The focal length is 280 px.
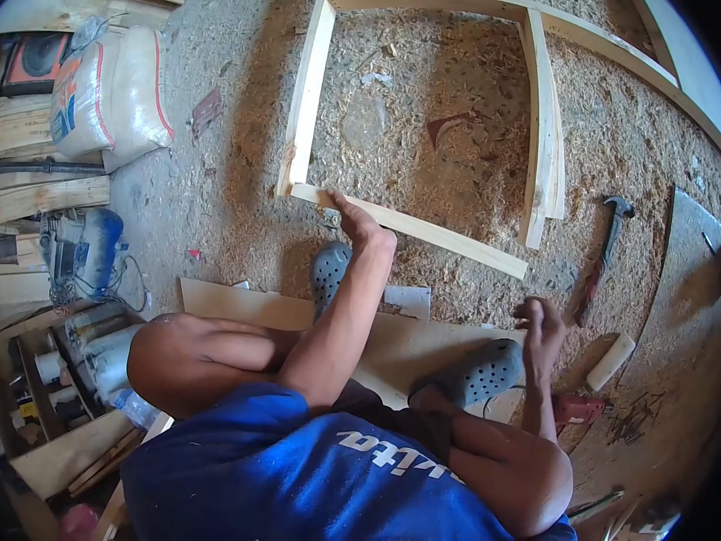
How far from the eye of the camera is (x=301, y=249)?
677mm

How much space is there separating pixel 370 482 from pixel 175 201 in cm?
107.0

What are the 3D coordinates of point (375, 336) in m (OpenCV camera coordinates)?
(0.037, 0.156, 0.643)

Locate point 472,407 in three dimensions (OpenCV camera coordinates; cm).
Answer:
(28.8, 34.1, 59.0)

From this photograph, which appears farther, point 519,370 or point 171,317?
point 519,370

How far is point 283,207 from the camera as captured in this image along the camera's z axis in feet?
2.201

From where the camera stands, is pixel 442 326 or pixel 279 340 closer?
pixel 279 340

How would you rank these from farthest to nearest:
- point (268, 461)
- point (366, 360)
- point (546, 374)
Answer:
1. point (366, 360)
2. point (546, 374)
3. point (268, 461)

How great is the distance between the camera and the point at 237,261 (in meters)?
0.773

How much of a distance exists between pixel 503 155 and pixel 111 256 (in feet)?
5.450

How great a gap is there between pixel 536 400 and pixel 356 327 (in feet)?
1.056

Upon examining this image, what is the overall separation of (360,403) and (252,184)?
0.612 metres

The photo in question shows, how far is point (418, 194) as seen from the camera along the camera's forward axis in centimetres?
53.3

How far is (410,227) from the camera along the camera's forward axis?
16.74 inches

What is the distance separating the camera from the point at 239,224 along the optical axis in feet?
2.456

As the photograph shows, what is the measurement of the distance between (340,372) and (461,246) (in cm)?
25.6

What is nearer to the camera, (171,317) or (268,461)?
(268,461)

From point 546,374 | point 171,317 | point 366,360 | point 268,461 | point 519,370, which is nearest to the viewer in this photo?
point 268,461

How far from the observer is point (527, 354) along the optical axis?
14.17 inches

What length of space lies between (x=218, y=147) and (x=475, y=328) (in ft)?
2.867

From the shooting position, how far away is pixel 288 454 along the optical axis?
0.190 metres

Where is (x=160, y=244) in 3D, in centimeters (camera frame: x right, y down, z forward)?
(-84.0, -10.8, 94.3)

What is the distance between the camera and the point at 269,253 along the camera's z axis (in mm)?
719
